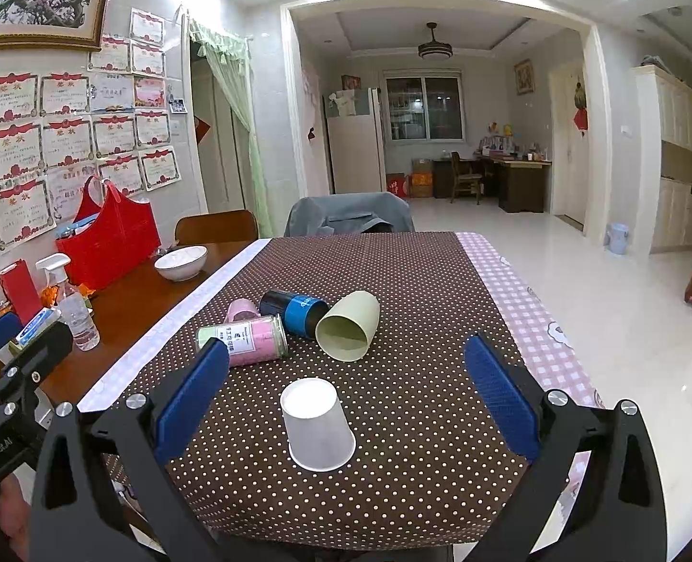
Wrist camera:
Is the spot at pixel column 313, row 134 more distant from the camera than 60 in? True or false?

true

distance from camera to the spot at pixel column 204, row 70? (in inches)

approx. 72.5 in

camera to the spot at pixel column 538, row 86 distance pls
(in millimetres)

approx. 2821 mm

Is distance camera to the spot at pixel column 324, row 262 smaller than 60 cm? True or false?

false

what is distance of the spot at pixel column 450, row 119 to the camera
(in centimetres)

approx. 429.1 cm

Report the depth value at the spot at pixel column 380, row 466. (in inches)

approx. 10.4 in

